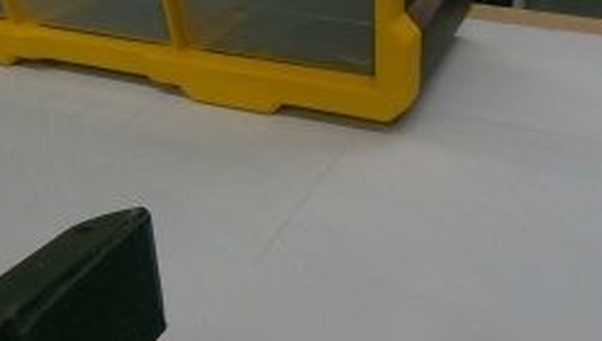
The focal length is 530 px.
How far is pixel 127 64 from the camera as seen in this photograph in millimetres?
326

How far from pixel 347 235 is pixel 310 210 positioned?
2.2 cm

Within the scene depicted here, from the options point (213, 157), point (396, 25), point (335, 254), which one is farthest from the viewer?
point (213, 157)

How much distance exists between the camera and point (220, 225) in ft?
0.738

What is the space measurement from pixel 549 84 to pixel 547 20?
171 mm

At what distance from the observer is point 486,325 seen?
0.169 metres

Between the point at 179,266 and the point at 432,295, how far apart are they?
0.096 m

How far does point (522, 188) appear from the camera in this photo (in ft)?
0.744

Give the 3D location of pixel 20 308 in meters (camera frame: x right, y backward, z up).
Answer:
(-0.032, -0.064, -0.016)

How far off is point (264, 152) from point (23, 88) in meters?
0.170

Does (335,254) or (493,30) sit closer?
(335,254)

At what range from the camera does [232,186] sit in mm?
247

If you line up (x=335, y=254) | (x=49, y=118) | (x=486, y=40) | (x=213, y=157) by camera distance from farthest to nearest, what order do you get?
1. (x=486, y=40)
2. (x=49, y=118)
3. (x=213, y=157)
4. (x=335, y=254)

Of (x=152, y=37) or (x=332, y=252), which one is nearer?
(x=332, y=252)

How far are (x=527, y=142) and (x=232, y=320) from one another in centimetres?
16.9

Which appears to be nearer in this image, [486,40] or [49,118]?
[49,118]

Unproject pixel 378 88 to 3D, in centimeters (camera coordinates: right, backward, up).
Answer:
(3.8, -25.3, 3.9)

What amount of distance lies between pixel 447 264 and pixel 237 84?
154 millimetres

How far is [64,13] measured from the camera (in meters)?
0.341

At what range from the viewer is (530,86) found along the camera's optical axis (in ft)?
0.995

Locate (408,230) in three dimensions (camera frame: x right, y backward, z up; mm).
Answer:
(44, -211, -24)

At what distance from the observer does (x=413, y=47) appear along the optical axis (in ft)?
0.781

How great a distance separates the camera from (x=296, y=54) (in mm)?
281
